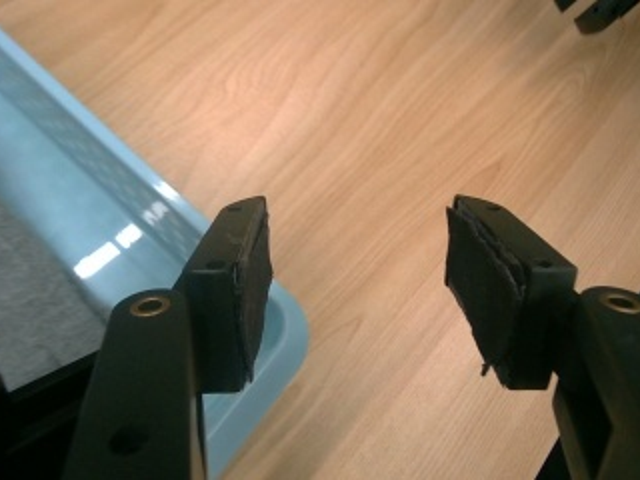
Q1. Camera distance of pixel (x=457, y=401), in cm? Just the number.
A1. 23.4

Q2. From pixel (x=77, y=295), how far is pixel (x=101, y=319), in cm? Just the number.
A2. 1.6

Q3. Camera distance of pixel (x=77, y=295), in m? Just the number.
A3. 0.215

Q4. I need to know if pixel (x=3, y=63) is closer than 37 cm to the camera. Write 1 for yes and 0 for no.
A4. 1

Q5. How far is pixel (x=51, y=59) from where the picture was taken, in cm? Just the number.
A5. 26.2

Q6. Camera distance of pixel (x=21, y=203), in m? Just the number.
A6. 0.230

